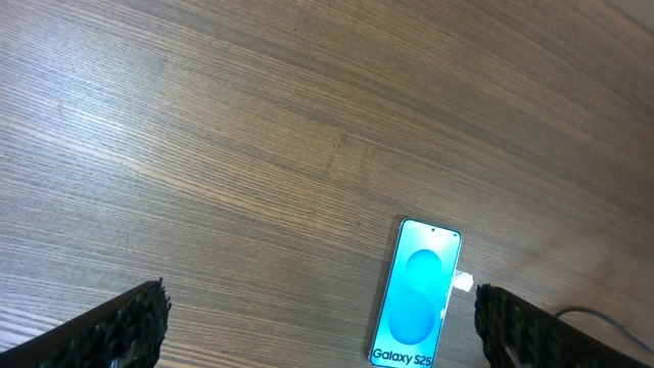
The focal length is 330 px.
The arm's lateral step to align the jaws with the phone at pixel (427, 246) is 10.0 centimetres right.
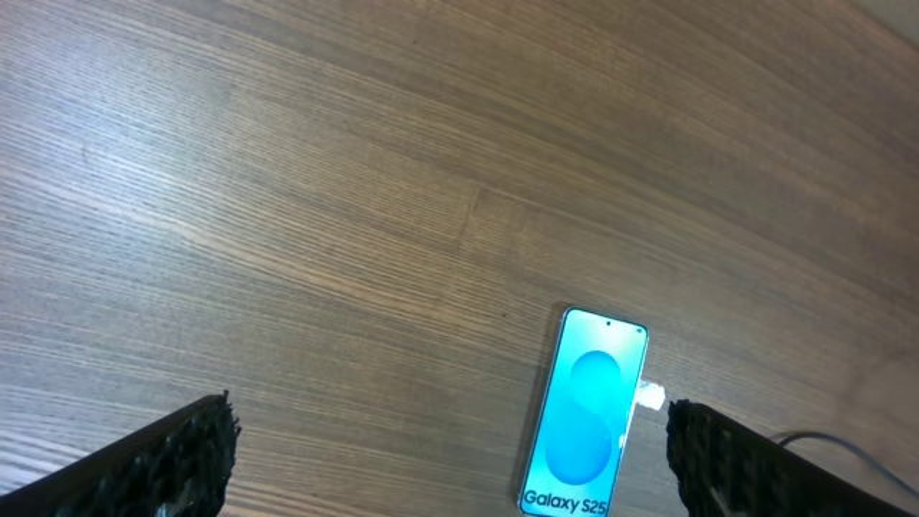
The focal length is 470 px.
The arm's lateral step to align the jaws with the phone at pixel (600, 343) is 10.0 centimetres right.
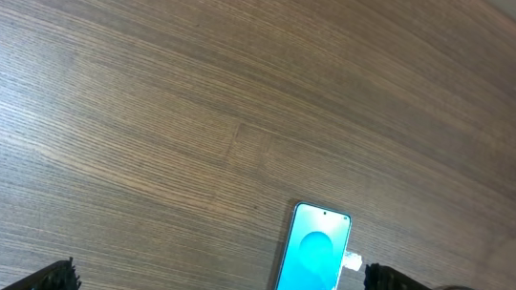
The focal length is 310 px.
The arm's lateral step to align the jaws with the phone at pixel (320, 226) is 10.1 centimetres right.
